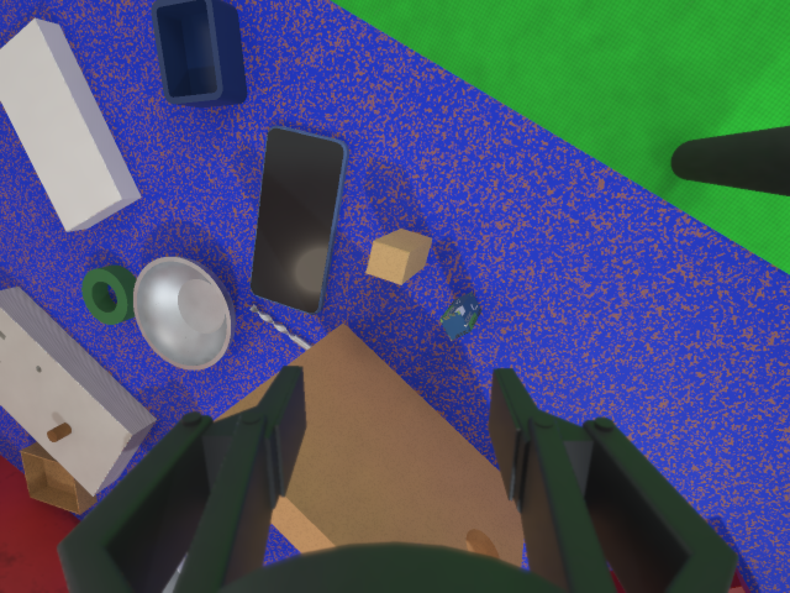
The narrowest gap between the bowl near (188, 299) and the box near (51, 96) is 6.3 cm.
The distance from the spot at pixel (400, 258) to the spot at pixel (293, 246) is 12.6 cm.
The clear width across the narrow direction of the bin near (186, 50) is 4.6 cm.
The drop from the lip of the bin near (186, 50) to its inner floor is 2.6 cm.
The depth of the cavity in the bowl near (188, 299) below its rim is 2.7 cm.
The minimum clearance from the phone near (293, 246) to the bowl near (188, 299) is 1.8 cm.
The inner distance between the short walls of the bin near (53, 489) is 7.9 cm.
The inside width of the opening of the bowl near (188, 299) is 9.8 cm.
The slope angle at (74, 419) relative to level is 1 deg.
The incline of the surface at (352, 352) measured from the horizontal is 90 deg.
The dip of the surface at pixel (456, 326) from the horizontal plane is 0 deg.
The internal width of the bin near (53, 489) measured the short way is 6.4 cm.
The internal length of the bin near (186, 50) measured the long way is 6.3 cm.
